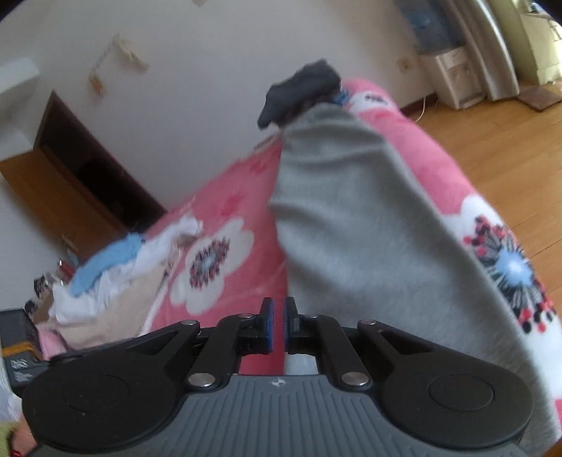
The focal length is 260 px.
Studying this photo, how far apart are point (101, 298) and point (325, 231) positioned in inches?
22.01

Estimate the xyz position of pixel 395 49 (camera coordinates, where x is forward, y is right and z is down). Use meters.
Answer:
(1.153, 0.709, -1.156)

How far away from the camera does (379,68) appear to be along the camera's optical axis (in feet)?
4.173

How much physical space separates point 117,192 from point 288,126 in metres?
2.283

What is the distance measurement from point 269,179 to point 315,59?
116.2 cm

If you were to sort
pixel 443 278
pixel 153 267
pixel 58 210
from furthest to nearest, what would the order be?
pixel 58 210 → pixel 153 267 → pixel 443 278

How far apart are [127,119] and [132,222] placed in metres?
1.160

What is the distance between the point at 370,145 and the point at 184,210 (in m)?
0.815

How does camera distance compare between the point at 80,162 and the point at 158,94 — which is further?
the point at 80,162

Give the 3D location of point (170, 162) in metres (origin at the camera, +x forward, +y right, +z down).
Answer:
(1.908, -0.859, -0.627)

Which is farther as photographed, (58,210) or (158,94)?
(58,210)

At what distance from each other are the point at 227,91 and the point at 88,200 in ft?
6.234

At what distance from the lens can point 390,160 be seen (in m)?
0.341

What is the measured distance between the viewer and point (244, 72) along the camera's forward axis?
1404 millimetres

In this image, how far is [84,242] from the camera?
6.581ft

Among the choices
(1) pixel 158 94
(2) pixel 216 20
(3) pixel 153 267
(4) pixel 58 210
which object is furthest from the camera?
(4) pixel 58 210

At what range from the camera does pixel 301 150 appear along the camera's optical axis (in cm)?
55.6

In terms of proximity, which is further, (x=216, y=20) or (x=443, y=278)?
(x=216, y=20)

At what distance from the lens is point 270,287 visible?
15.42 inches

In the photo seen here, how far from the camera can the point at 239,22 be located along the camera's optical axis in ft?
3.842

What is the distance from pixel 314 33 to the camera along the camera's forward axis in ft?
3.885

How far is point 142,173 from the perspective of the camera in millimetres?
2018

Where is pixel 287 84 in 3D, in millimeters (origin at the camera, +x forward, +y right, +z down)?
(799, 30, -545)
